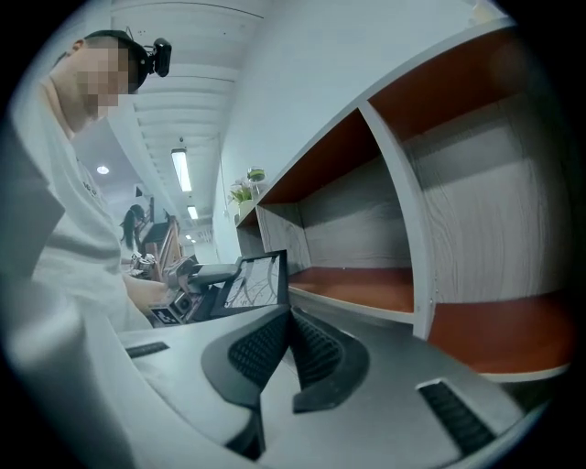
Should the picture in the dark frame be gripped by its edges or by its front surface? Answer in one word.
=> Edges
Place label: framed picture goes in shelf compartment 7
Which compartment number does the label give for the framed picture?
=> Compartment 7
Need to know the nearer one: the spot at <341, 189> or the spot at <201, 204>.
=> the spot at <341, 189>
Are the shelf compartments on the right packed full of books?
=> No, they look empty.
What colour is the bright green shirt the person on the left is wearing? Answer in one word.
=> White
